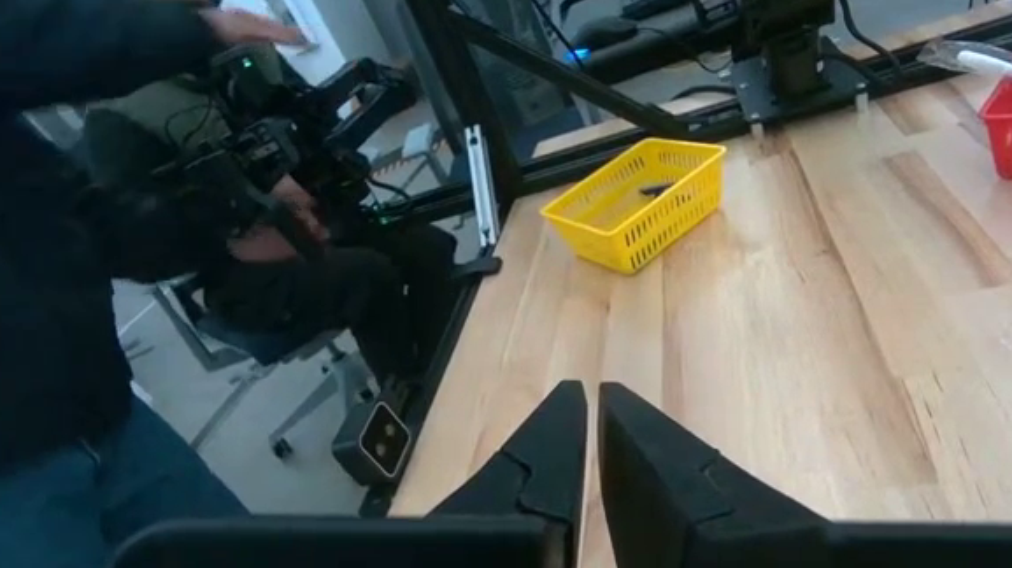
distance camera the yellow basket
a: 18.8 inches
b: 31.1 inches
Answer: a: 18.8 inches
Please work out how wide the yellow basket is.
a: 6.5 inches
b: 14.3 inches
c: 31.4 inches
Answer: a: 6.5 inches
